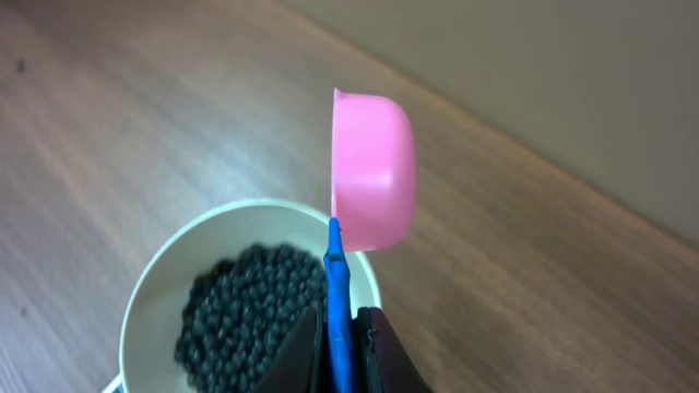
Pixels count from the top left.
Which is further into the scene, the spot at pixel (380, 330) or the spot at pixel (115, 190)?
The spot at pixel (115, 190)
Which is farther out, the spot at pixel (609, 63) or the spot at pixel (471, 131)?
The spot at pixel (471, 131)
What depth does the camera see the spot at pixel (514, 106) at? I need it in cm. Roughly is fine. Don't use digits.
Thirty-eight centimetres
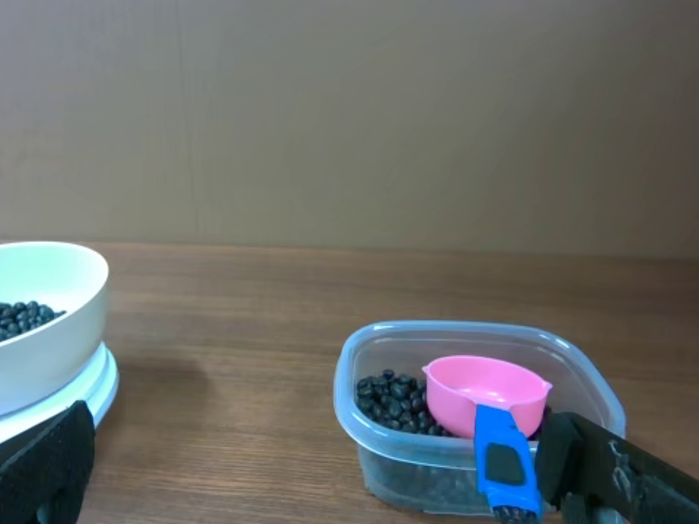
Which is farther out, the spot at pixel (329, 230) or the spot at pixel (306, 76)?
The spot at pixel (329, 230)
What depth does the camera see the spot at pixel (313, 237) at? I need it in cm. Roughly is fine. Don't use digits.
Sixty-three centimetres
